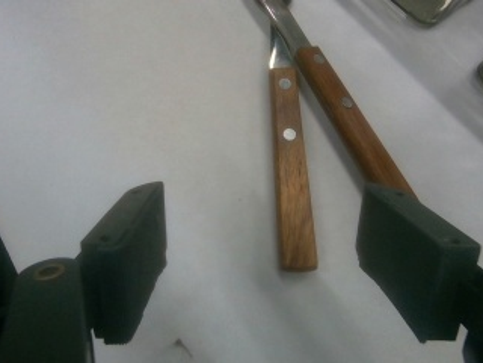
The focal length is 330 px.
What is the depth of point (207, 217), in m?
0.15
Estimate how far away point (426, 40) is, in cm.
18.2
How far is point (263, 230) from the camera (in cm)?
15.2
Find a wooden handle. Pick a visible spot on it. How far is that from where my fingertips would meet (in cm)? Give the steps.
Where the fingertips would meet: at (258, 200), depth ≈ 11.2 cm
Wooden handle: at (298, 248), depth ≈ 13.9 cm
Ahead = object depth - fingertip depth = 13.9 - 11.2 = 2.7 cm
Right of the fingertips ≈ 1.9 cm
Down from the fingertips ≈ 2.2 cm
Total distance = sqrt(ahead^2 + right^2 + down^2) = sqrt(2.7^2 + 1.9^2 + 2.2^2) = 4.0 cm
